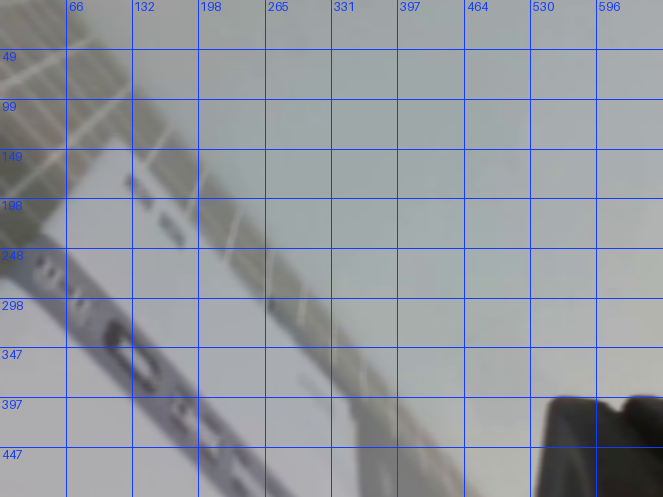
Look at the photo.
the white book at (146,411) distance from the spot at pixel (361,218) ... 50.6 cm
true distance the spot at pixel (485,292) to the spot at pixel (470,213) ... 8.3 cm
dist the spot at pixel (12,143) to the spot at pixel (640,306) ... 61.1 cm
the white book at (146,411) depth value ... 29.3 cm
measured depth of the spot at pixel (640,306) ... 81.7 cm
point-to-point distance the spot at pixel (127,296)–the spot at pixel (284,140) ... 43.8 cm
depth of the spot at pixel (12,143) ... 46.2 cm
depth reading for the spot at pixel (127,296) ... 33.6 cm
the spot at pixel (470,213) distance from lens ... 78.2 cm
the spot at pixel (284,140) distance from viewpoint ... 75.5 cm
